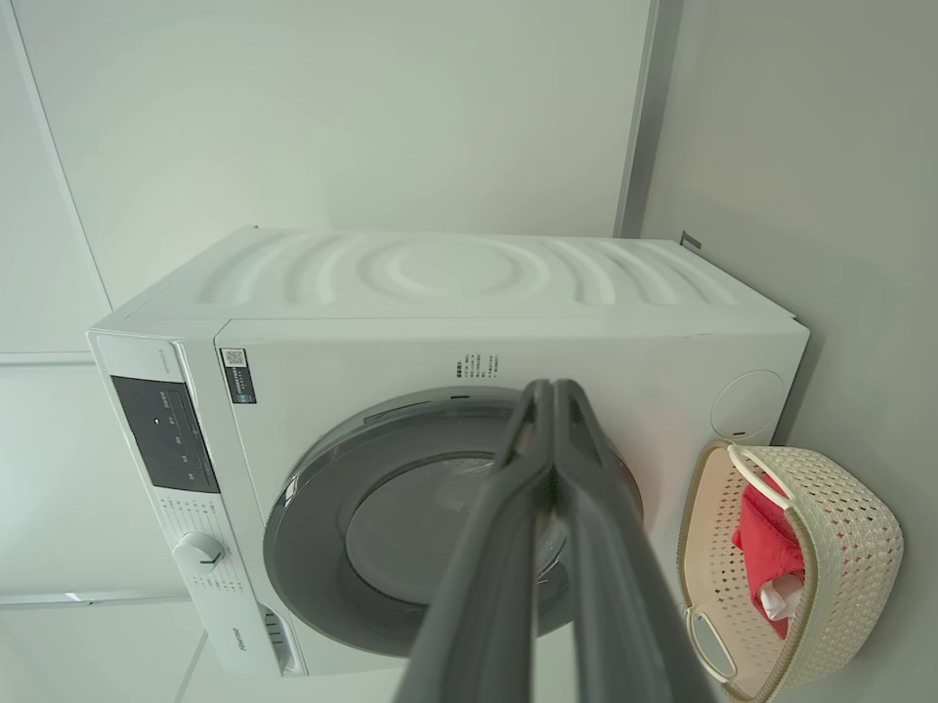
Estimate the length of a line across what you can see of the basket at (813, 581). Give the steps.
Physical span ≈ 24.8 cm
Edges: (677, 558), (888, 595)
Span in the image = √((888 − 677)² + (595 − 558)²) = 214 px
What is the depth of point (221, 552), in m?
0.539
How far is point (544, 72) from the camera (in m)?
0.931
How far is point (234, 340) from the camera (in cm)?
43.4
